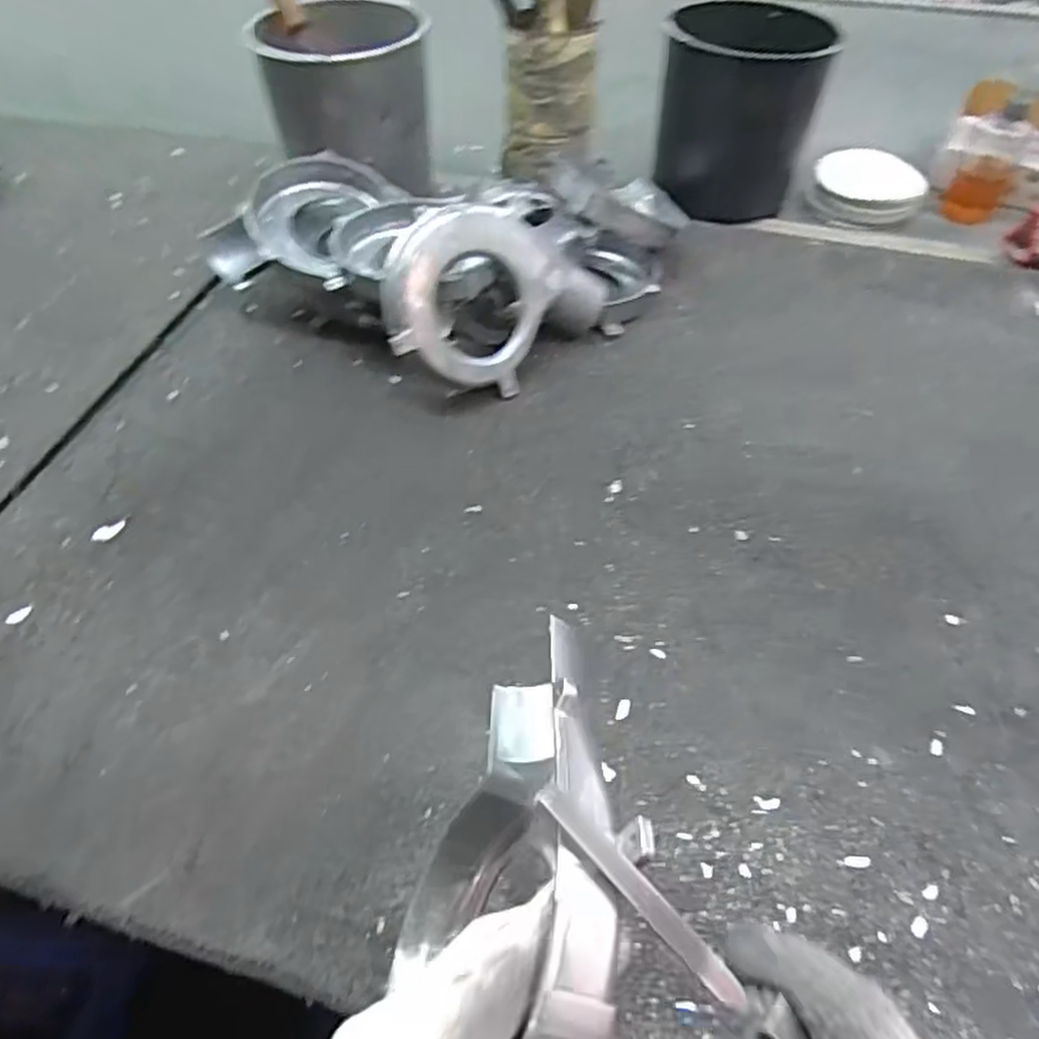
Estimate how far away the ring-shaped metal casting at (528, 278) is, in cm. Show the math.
Opposite edges: (399, 236), (585, 332)
Physical size ≈ 17.8 cm
Size in the image = √((585 − 399)² + (332 − 236)²) = 209 px
Focal length ≈ 720 px
Distance from the camera = focal length × physical size ÷ size in the image = 720 × 17.8 ÷ 209 = 61.3 cm
